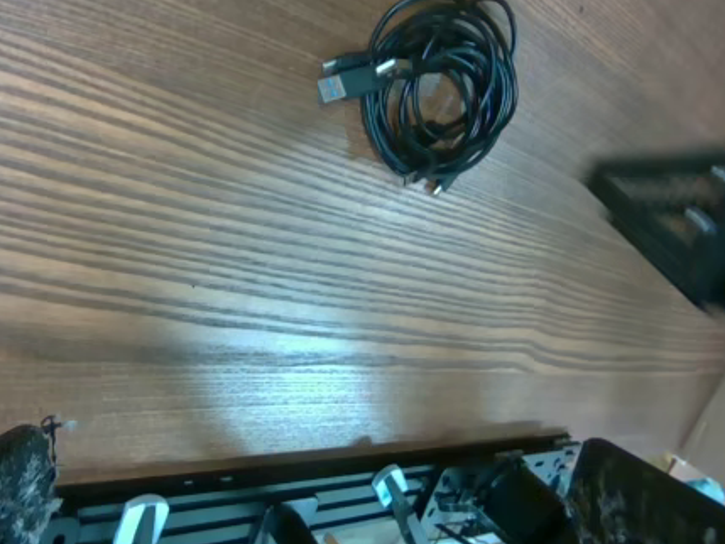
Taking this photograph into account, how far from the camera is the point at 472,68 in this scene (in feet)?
1.087

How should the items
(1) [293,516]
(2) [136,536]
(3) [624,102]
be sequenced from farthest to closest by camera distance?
(3) [624,102]
(1) [293,516]
(2) [136,536]

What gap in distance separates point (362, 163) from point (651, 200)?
15.4 cm

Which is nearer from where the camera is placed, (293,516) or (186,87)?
(186,87)

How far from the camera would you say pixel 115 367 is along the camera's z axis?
0.294 meters

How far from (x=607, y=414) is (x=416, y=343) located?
0.388m

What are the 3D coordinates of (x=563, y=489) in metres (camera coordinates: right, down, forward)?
(0.224, 0.244, 0.635)

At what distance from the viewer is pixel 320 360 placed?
0.381 m

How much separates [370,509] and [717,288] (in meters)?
0.319

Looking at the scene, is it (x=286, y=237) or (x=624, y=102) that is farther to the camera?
(x=624, y=102)

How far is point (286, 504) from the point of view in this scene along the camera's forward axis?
0.391 m

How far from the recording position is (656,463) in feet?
2.891

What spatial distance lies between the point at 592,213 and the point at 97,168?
0.408m

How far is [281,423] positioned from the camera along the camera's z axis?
38.6cm

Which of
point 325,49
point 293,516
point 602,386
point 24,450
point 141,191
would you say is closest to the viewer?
point 24,450

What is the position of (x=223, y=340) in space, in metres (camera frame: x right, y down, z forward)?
(-0.085, 0.042, 0.328)

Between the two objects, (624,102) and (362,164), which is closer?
(362,164)

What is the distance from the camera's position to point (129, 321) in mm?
288

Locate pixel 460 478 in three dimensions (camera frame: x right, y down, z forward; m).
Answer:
(0.087, 0.185, 0.500)

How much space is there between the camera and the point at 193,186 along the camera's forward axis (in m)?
0.278

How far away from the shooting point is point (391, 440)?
0.467m

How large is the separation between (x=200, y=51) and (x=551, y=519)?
0.464m

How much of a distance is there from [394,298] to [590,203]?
0.688 feet
